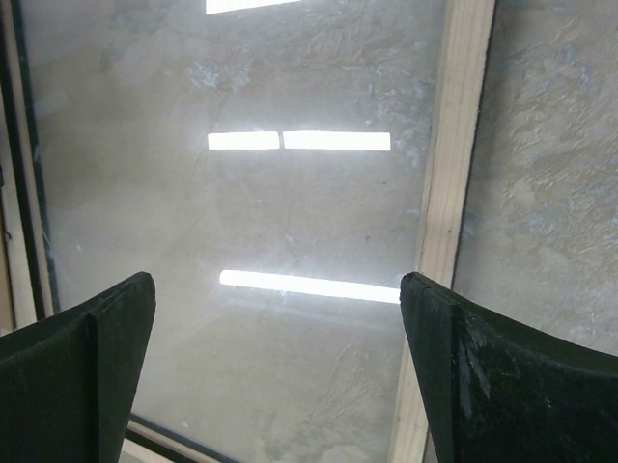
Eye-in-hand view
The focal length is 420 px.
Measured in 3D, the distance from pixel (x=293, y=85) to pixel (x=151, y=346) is twenty-two centimetres.
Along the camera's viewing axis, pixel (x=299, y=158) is twenty-three centimetres out.
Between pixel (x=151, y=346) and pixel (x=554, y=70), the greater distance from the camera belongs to pixel (x=151, y=346).
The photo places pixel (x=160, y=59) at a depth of twenty-five centimetres.
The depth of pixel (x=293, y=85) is twenty-two centimetres.
